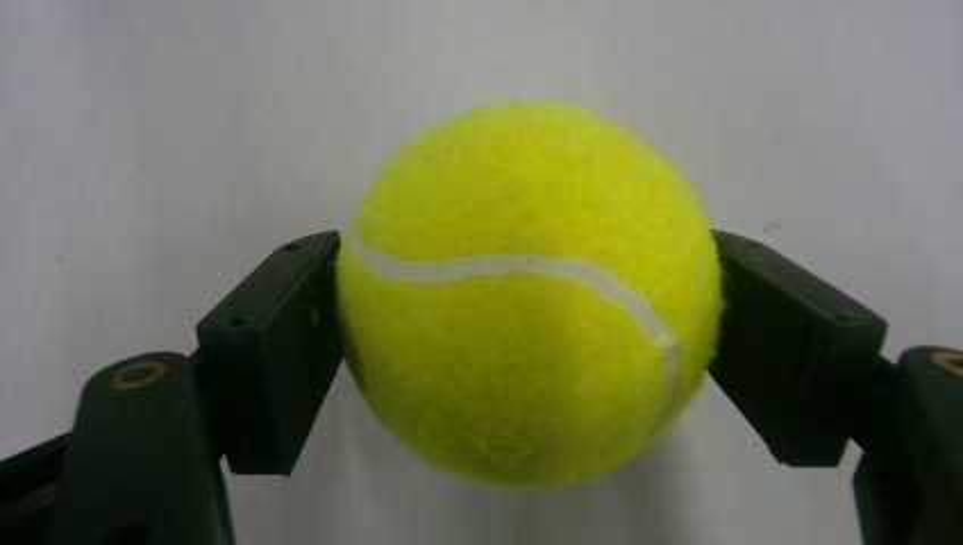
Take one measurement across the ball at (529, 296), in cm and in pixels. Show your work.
True span ≈ 5.7 cm
Endpoints: (375, 181), (681, 410)
Span in the image = √((681 - 375)² + (410 - 181)²) = 382 px
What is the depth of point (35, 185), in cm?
13.1
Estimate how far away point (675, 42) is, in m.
0.143
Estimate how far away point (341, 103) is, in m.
0.137
